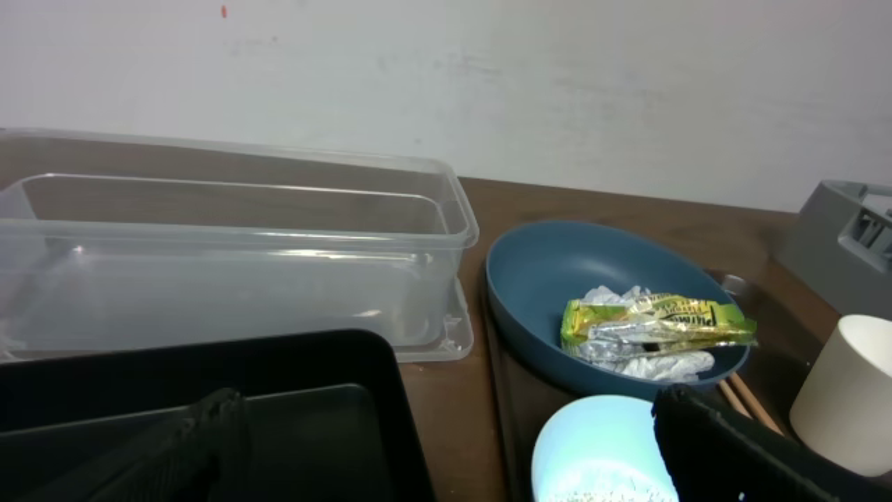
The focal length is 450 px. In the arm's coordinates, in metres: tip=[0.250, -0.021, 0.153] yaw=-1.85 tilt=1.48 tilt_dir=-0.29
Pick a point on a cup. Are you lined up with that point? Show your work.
Cup: at (841, 413)
Where the gripper would land if lowered vertically: below the picture
Gap right in the picture ≈ 0.264 m
Gap up in the picture ≈ 0.121 m
Picture right, in the arm's axes = (cos(yaw), sin(yaw)) = (cos(-1.85), sin(-1.85)) = (-0.276, -0.961)
Picture up, in the arm's axes = (-sin(yaw), cos(yaw)) = (0.961, -0.276)
Move = gap right × picture right + gap up × picture up = 0.264 × (-0.276, -0.961) + 0.121 × (0.961, -0.276) = (0.043, -0.287) m
Target = tip + move = (0.250, -0.021) + (0.043, -0.287) = (0.293, -0.308) m
Length of the move = √(0.043² + (-0.287)²) = 0.290 m
Lined up (within 0.02 m)? 0.290 ≥ 0.02, so no
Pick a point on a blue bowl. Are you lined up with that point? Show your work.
Blue bowl: at (552, 258)
Where the gripper would land if lowered vertically: below the picture
Gap right in the picture ≈ 0.121 m
Gap up in the picture ≈ 0.298 m
Picture right, in the arm's axes = (cos(yaw), sin(yaw)) = (cos(-1.85), sin(-1.85)) = (-0.276, -0.961)
Picture up, in the arm's axes = (-sin(yaw), cos(yaw)) = (0.961, -0.276)
Move = gap right × picture right + gap up × picture up = 0.121 × (-0.276, -0.961) + 0.298 × (0.961, -0.276) = (0.253, -0.199) m
Target = tip + move = (0.250, -0.021) + (0.253, -0.199) = (0.503, -0.220) m
Length of the move = √(0.253² + (-0.199)²) = 0.322 m
Lined up (within 0.02 m)? 0.322 ≥ 0.02, so no
